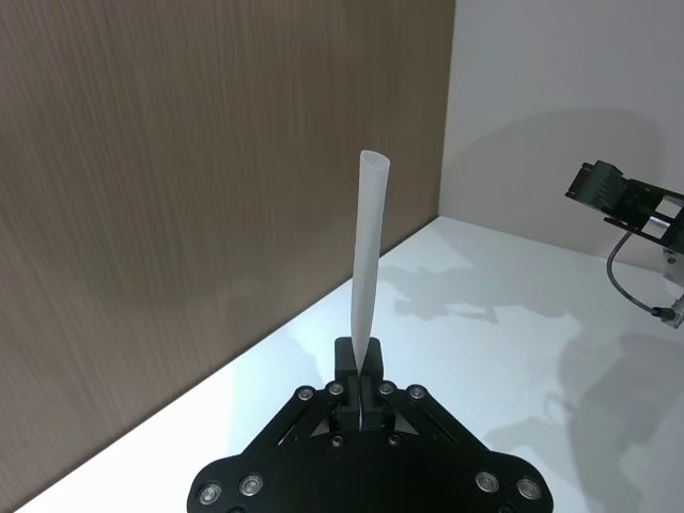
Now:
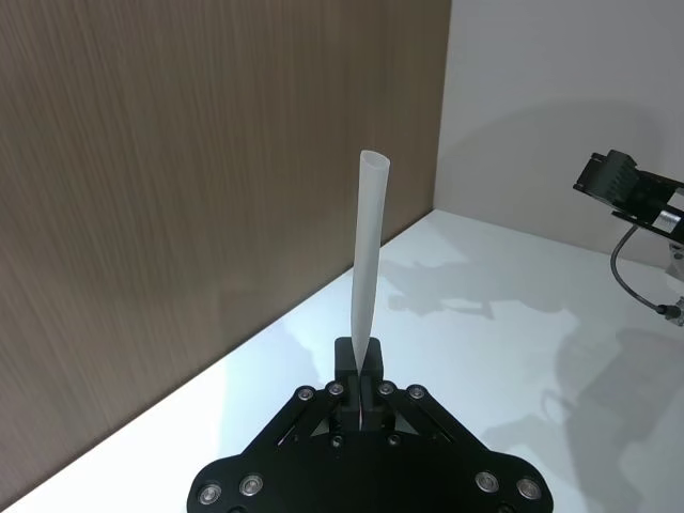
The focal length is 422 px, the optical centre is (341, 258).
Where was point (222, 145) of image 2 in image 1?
[233, 155]
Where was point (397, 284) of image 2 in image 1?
[401, 289]
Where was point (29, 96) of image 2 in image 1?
[54, 111]
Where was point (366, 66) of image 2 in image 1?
[371, 77]
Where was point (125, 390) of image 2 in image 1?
[139, 391]
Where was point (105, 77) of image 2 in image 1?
[124, 92]
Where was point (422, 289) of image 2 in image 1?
[427, 294]
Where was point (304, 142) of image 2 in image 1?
[311, 151]
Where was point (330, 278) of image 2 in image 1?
[336, 284]
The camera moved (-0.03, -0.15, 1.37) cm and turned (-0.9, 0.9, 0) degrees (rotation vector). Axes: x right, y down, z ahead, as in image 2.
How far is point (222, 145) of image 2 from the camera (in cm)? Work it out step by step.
Match in image 1: (233, 155)
Lens distortion: small
With the camera's turn undone = (233, 155) rotated by (0.9, -0.9, 0) degrees = (225, 148)
Shift in x = 225 − 222 = 3 px, too small to triangulate
Depth by eye ≈ 41.2 cm
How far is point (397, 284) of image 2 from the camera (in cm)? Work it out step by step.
Match in image 1: (401, 289)
Lens distortion: small
With the camera's turn undone = (401, 289) rotated by (0.9, -0.9, 0) degrees = (394, 282)
Shift in x = 394 − 397 = -3 px, too small to triangulate
Depth by eye ≈ 63.0 cm
